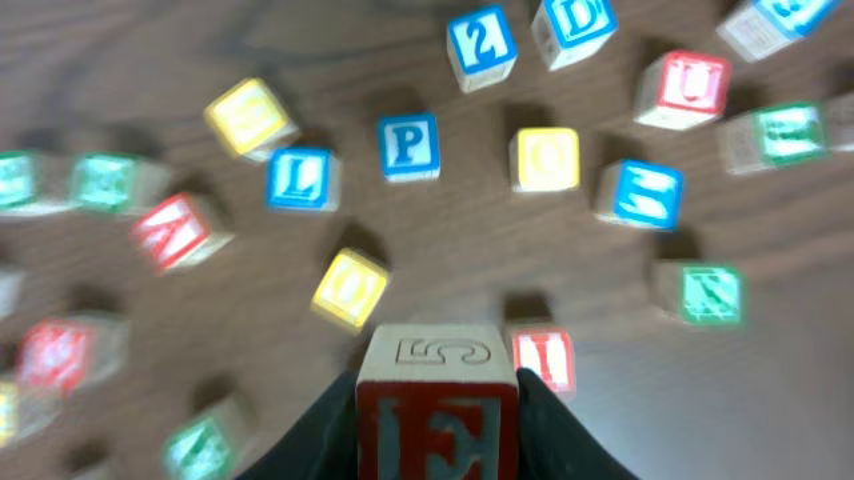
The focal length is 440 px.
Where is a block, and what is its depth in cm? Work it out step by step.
Pixel: (437, 391)
Opposite edges: (356, 402), (518, 402)
Apparent span = 518 - 356 = 162 px
Actual span: about 2.8 cm
Depth = focal length * actual span / apparent span = 440 * 2.8 / 162 = 7.6 cm
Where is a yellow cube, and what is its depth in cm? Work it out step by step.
Pixel: (348, 294)
Opposite edges: (334, 317), (367, 260)
Apparent span = sqrt((367 - 334)^2 + (317 - 260)^2) = 66 px
Actual span: about 3.5 cm
Depth = focal length * actual span / apparent span = 440 * 3.5 / 66 = 23.3 cm
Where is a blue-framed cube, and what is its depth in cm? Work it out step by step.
Pixel: (410, 154)
Opposite edges: (406, 115), (412, 180)
Apparent span = sqrt((412 - 406)^2 + (180 - 115)^2) = 65 px
Actual span: about 3.4 cm
Depth = focal length * actual span / apparent span = 440 * 3.4 / 65 = 23.0 cm
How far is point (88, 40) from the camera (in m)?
0.256
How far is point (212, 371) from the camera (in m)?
0.258
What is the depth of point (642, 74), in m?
0.251
